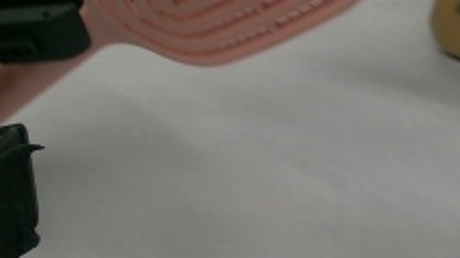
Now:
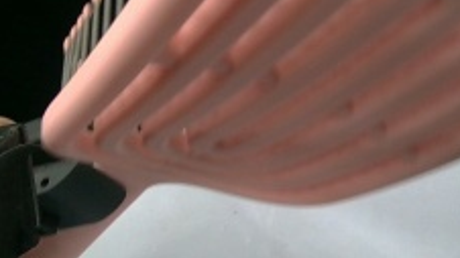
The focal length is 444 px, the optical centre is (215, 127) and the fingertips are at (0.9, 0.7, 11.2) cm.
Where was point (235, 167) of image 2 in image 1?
[172, 29]
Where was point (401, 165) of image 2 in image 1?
[270, 36]
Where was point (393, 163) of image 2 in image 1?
[266, 34]
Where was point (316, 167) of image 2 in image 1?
[222, 34]
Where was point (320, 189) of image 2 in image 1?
[222, 52]
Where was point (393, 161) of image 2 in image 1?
[266, 32]
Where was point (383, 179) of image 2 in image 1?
[259, 46]
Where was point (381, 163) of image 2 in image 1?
[260, 33]
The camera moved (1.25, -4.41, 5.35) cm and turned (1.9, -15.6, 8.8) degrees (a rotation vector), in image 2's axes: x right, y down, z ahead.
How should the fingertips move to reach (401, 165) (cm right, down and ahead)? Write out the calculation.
In image 1: (270, 36)
Lens distortion: small
With the camera's turn undone = (270, 36) rotated by (-1.9, 15.6, -8.8) degrees = (384, 28)
Disparity in y = 28 − 165 = -137 px
Pixels from centre = 28 − 127 = -99 px
Depth = (focal length × move down − pixels from centre × move ahead) / disparity = (444 × (-4.41) − (-99) × 5.35) / (-137) = (-1958.04 − (-529.65)) / (-137) = -1428.39 / (-137) = 10.4 cm
Right of the camera = (x − centre x) × depth / focal length = (401 − 215) × 10.4 / 444 = 4.4 cm
Down from the camera = (y − centre y) × depth / focal length = (165 − 127) × 10.4 / 444 = 0.9 cm
Offset = (right, down, depth) − fingertips = (4.4, 0.9, 10.4) − (0.9, 0.7, 11.2) = (3.5, 0.2, -0.8) cm
Would the fingertips close on that exact spot? maybe
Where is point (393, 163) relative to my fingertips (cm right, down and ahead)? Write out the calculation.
In image 1: (266, 34)
Lens distortion: small
With the camera's turn undone = (266, 34) rotated by (-1.9, 15.6, -8.8) degrees = (379, 27)
Disparity in y = 27 − 163 = -136 px
Pixels from centre = 27 − 127 = -100 px
Depth = (focal length × move down − pixels from centre × move ahead) / disparity = (444 × (-4.41) − (-100) × 5.35) / (-136) = (-1958.04 − (-535)) / (-136) = -1423.04 / (-136) = 10.5 cm
Right of the camera = (x − centre x) × depth / focal length = (393 − 215) × 10.5 / 444 = 4.2 cm
Down from the camera = (y − centre y) × depth / focal length = (163 − 127) × 10.5 / 444 = 0.9 cm
Offset = (right, down, depth) − fingertips = (4.2, 0.9, 10.5) − (0.9, 0.7, 11.2) = (3.3, 0.2, -0.7) cm
Would the fingertips close on that exact spot? maybe
